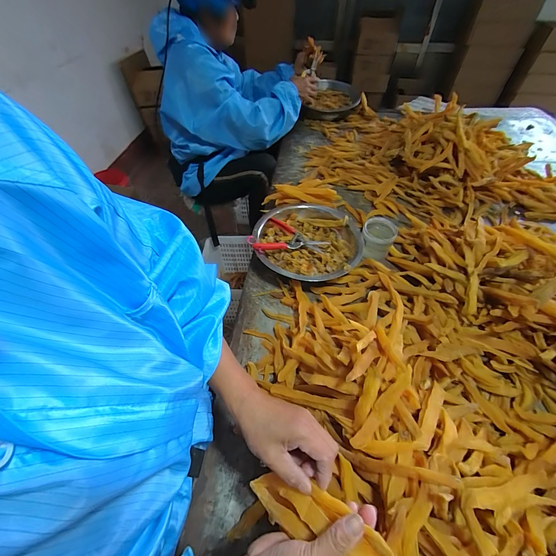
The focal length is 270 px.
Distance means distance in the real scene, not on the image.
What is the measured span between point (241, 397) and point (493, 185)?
1.02m

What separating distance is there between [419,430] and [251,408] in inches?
9.89

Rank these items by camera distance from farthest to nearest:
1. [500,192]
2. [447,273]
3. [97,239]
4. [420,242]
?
[500,192] → [420,242] → [447,273] → [97,239]

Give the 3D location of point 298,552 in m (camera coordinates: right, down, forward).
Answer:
(0.018, 0.242, 0.241)

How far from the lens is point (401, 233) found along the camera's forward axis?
0.80m

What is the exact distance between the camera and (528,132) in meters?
1.21

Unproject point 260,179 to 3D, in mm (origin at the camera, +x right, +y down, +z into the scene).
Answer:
(-68, -377, 1043)

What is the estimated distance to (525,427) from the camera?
45.8 cm

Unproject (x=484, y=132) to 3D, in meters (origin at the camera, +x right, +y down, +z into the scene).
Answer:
(0.723, -0.509, 0.956)

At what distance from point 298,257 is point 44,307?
1.834ft

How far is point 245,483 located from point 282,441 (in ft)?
0.76

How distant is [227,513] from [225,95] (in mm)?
1092

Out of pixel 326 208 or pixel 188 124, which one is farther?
pixel 188 124

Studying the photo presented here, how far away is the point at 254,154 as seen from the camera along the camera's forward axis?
108.6 centimetres

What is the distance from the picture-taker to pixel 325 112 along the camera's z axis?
48.05 inches

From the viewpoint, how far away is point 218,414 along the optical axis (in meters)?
0.50

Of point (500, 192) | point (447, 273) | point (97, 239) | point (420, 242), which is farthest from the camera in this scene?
point (500, 192)

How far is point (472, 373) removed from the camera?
51.5 centimetres

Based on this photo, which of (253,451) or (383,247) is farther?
(383,247)

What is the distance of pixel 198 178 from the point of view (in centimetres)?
114.8

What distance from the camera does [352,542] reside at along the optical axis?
24.5 cm

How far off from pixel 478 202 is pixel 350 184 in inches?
17.16

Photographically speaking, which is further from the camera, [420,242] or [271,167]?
[271,167]
